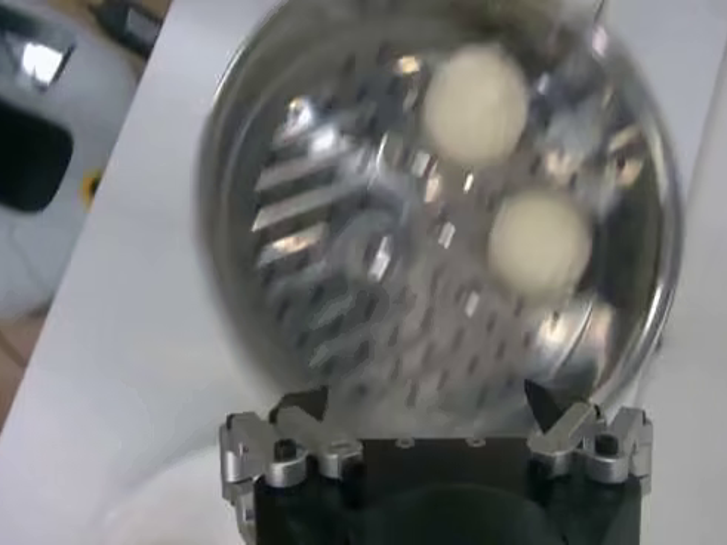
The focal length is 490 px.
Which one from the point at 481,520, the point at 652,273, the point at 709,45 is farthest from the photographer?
the point at 709,45

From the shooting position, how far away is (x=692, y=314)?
501 mm

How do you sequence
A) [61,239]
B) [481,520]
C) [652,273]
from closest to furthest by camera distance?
[481,520] → [652,273] → [61,239]

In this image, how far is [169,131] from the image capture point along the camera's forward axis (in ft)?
1.540

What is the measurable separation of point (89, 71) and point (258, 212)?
81.9 centimetres

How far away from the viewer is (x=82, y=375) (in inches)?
17.47

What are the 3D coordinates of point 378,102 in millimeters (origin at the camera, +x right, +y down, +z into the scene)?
(11, -119, 344)

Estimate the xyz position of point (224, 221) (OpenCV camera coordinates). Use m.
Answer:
(-0.085, -0.032, 0.312)

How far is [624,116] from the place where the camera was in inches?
12.39

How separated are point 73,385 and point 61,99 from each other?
2.278ft

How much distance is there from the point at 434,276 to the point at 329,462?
0.702ft

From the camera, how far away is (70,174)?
908mm

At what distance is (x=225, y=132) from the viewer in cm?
27.8

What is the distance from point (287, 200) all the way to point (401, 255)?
3.37 inches

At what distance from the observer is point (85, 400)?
44.3cm

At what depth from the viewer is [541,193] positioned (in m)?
0.337

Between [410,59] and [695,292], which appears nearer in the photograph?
[410,59]

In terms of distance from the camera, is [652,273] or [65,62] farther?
[65,62]

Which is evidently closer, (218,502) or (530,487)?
(530,487)

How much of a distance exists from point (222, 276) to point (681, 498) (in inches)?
20.15

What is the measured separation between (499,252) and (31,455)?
423mm

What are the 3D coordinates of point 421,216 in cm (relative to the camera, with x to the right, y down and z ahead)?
(4.2, -3.9, 34.5)

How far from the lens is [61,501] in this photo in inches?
17.08
